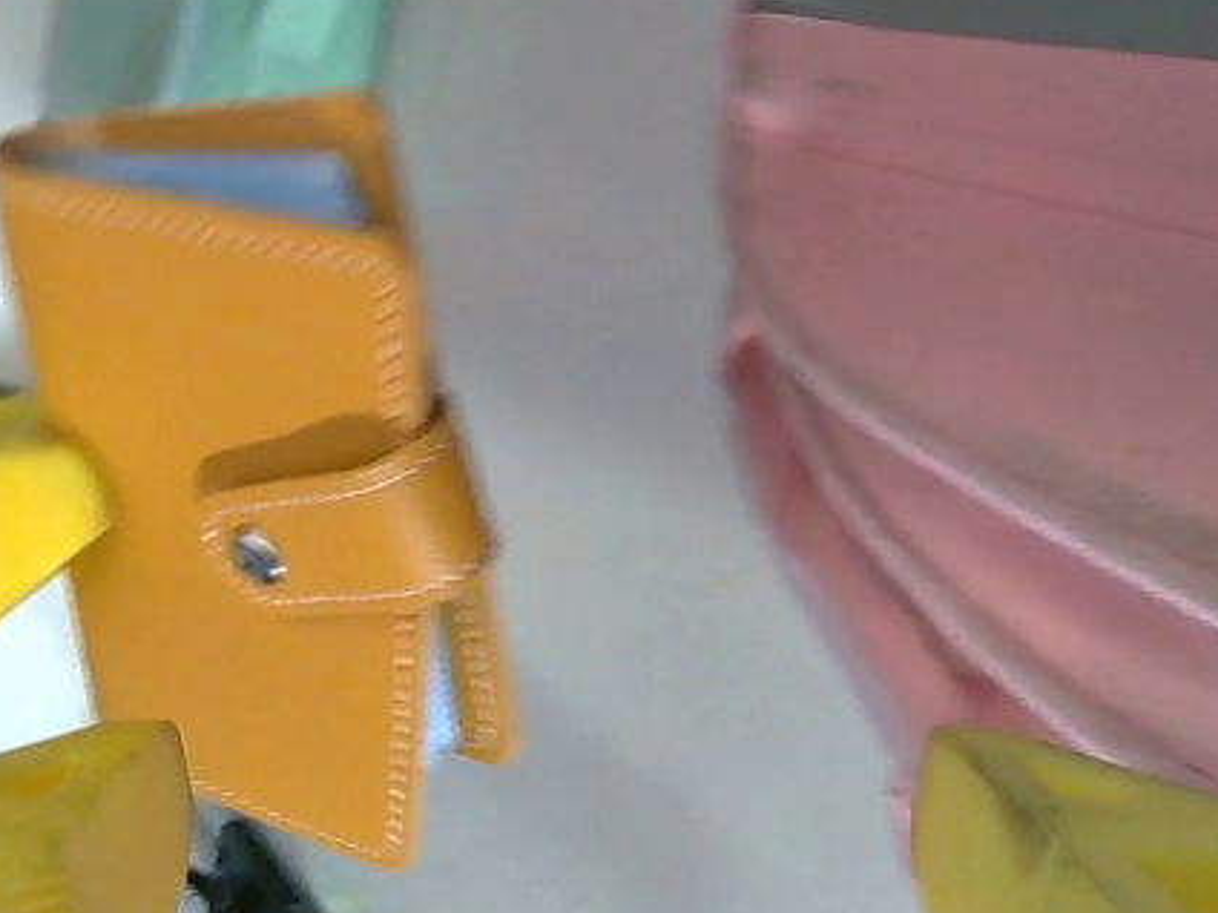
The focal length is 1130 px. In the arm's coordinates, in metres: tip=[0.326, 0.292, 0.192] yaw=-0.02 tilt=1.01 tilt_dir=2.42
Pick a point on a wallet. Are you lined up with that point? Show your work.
Wallet: at (242, 518)
Going straight down, the gripper lands at: (1055, 675)
Error right in the image ≈ -0.080 m
Error up in the image ≈ 0.020 m
Image right, in the arm's axes = (cos(yaw), sin(yaw)) = (cos(-0.02), sin(-0.02)) = (1.000, -0.020)
Image up, in the arm's axes = (-sin(yaw), cos(yaw)) = (0.020, 1.000)
Move = error right × image right + error up × image up = -0.080 × (1.000, -0.020) + 0.020 × (0.020, 1.000) = (-0.080, 0.022) m
Target = tip + move = (0.326, 0.292) + (-0.080, 0.022) = (0.246, 0.314) m
Length of the move = √((-0.080)² + 0.022²) = 0.083 m
Lined up (within 0.02 m)? 0.083 ≥ 0.02, so no
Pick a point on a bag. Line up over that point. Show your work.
Bag: at (1118, 231)
Going straight down, the gripper lands at: (1055, 675)
Error right in the image ≈ 0.022 m
Error up in the image ≈ 0.052 m
Image right, in the arm's axes = (cos(yaw), sin(yaw)) = (cos(-0.02), sin(-0.02)) = (1.000, -0.020)
Image up, in the arm's axes = (-sin(yaw), cos(yaw)) = (0.020, 1.000)
Move = error right × image right + error up × image up = 0.022 × (1.000, -0.020) + 0.052 × (0.020, 1.000) = (0.023, 0.052) m
Target = tip + move = (0.326, 0.292) + (0.023, 0.052) = (0.349, 0.344) m
Length of the move = √(0.023² + 0.052²) = 0.057 m
Lined up already (within 0.02 m)? 0.057 ≥ 0.02, so no
